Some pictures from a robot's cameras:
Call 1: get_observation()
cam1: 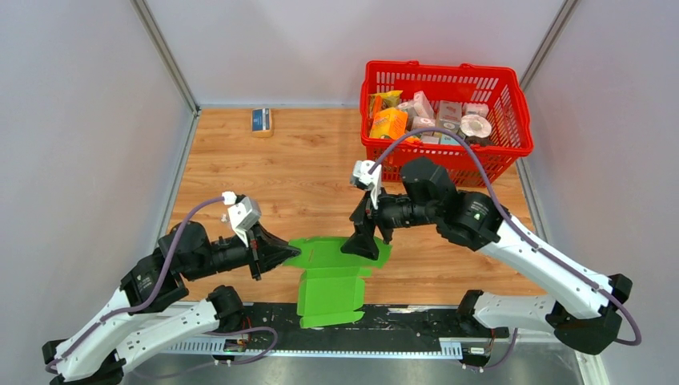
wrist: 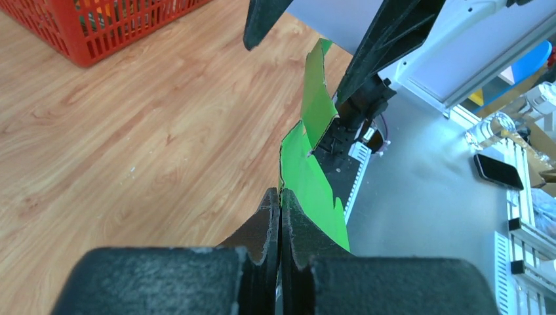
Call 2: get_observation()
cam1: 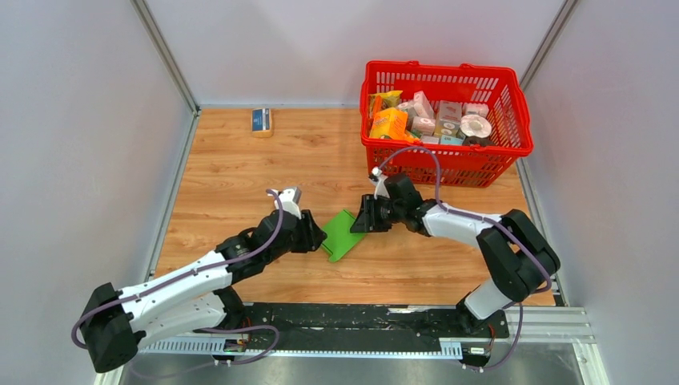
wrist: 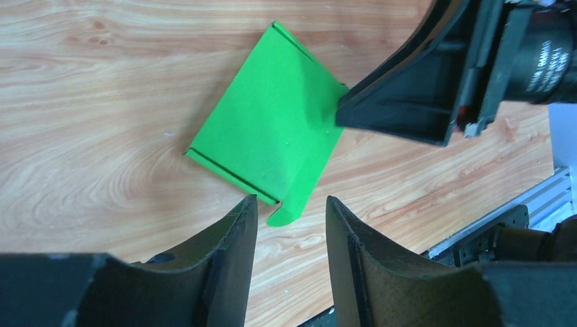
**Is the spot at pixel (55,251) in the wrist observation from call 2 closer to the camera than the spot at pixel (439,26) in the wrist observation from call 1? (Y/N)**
Y

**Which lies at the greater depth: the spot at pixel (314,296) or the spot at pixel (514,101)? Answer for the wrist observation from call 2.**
the spot at pixel (314,296)

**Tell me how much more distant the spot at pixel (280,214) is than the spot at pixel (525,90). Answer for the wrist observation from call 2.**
62 millimetres

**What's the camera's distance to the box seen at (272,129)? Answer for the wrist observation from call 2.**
231 millimetres

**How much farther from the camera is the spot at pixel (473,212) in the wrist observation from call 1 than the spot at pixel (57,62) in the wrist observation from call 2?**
449 millimetres

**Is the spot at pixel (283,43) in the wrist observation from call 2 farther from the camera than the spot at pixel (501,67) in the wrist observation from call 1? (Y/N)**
N

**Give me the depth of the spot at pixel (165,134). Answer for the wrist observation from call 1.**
467 millimetres

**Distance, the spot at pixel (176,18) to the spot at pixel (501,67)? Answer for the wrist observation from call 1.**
759 millimetres

